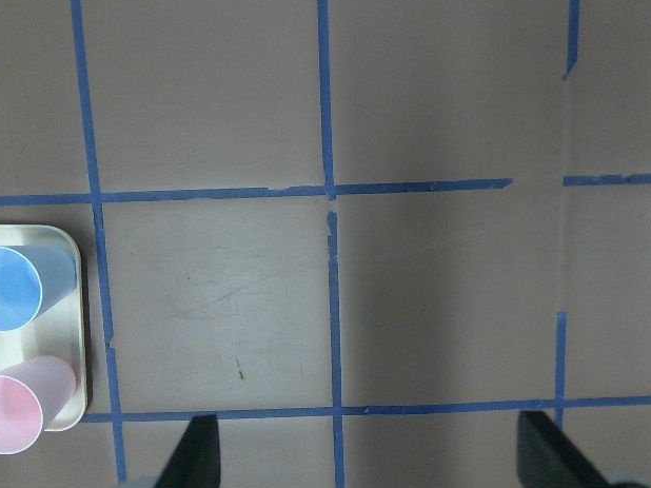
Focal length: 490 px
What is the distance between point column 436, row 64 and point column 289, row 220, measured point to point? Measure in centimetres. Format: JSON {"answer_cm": 21.3}
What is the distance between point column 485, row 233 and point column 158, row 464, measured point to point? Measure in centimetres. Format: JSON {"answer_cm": 43.7}
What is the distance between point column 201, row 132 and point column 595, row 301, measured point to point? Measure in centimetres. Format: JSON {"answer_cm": 44.6}
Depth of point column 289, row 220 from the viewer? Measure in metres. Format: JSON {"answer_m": 0.505}
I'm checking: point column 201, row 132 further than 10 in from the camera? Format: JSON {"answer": true}
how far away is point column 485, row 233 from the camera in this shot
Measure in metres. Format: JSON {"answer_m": 0.506}
